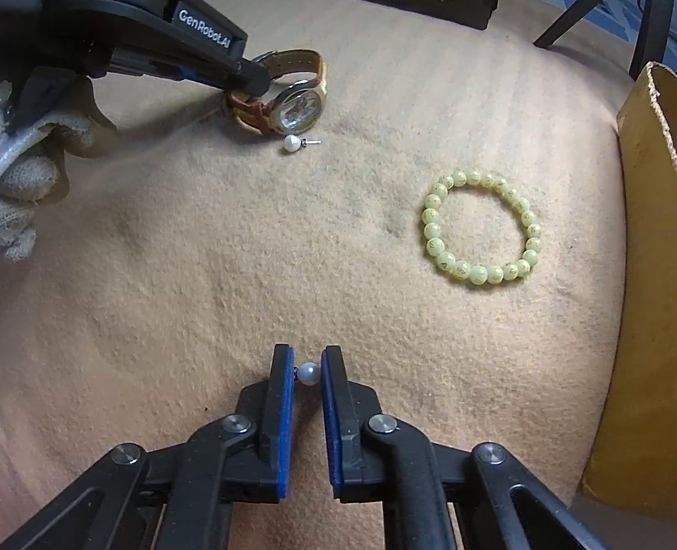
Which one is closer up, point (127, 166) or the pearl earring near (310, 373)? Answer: The pearl earring near (310, 373).
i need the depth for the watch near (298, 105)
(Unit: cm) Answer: Approximately 16.7 centimetres.
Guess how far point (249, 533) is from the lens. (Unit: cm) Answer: Approximately 10.6 centimetres.
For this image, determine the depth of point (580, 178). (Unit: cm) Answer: Approximately 16.9 centimetres.
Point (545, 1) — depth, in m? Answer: Approximately 0.274 metres.
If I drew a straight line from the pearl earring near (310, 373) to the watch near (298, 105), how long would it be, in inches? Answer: Approximately 5.1 inches.
